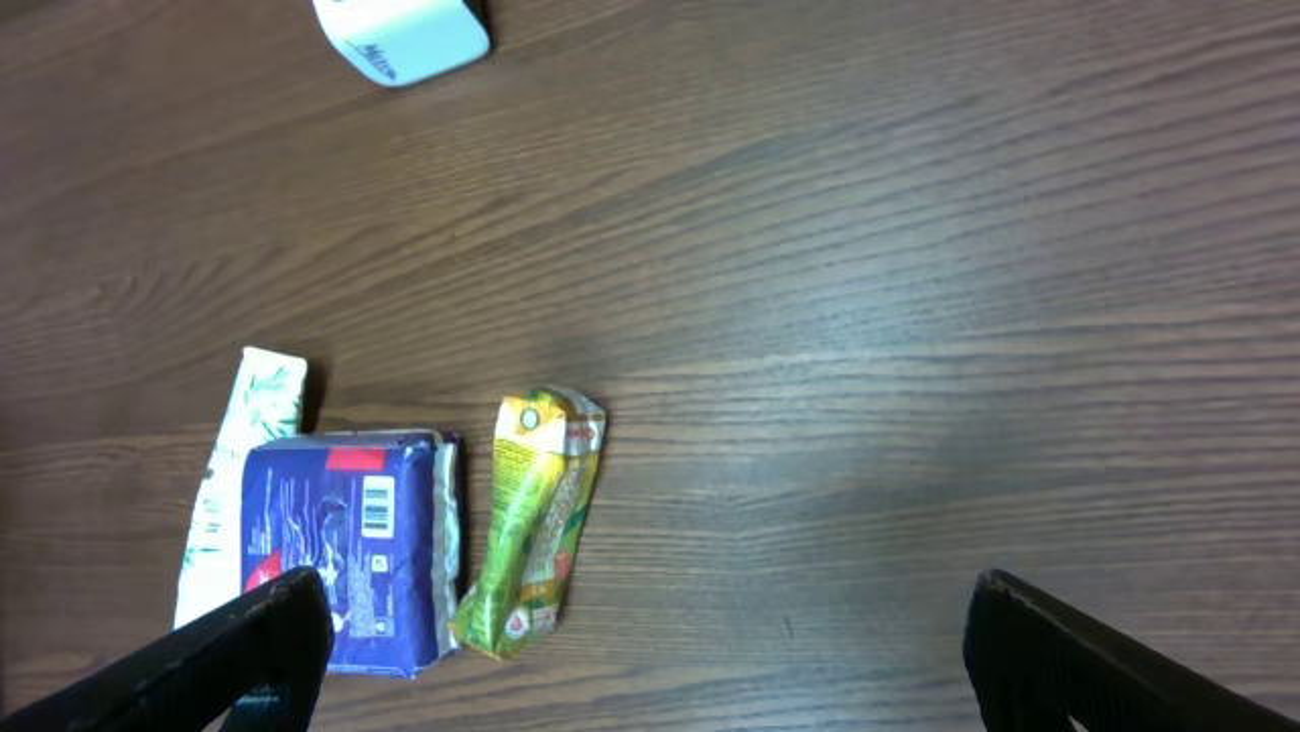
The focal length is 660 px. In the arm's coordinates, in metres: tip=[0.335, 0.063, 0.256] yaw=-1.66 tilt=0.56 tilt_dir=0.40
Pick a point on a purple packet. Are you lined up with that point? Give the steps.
Purple packet: pixel (350, 495)
Where the gripper would land: (790, 459)
Gap right in the image ~ -0.237 m
Gap up in the image ~ -0.024 m
Image right, in the arm's axes = (cos(yaw), sin(yaw)) = (cos(-1.66), sin(-1.66)) = (-0.089, -0.996)
Image up, in the arm's axes = (-sin(yaw), cos(yaw)) = (0.996, -0.089)
Move = gap right * image right + gap up * image up = -0.237 * (-0.089, -0.996) + (-0.024) * (0.996, -0.089) = (-0.003, 0.238) m
Target = tip + move = (0.335, 0.063) + (-0.003, 0.238) = (0.332, 0.301) m
Distance to move = sqrt((-0.003)**2 + 0.238**2) = 0.238 m
Lined up (within 0.02 m)? 0.238 >= 0.02, so no
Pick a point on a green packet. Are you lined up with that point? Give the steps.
Green packet: pixel (549, 436)
Where the gripper would land: (790, 459)
Gap right in the image ~ -0.115 m
Gap up in the image ~ 0.012 m
Image right, in the arm's axes = (cos(yaw), sin(yaw)) = (cos(-1.66), sin(-1.66)) = (-0.089, -0.996)
Image up, in the arm's axes = (-sin(yaw), cos(yaw)) = (0.996, -0.089)
Move = gap right * image right + gap up * image up = -0.115 * (-0.089, -0.996) + 0.012 * (0.996, -0.089) = (0.022, 0.113) m
Target = tip + move = (0.335, 0.063) + (0.022, 0.113) = (0.357, 0.176) m
Distance to move = sqrt(0.022**2 + 0.113**2) = 0.115 m
Lined up (within 0.02 m)? 0.115 >= 0.02, so no
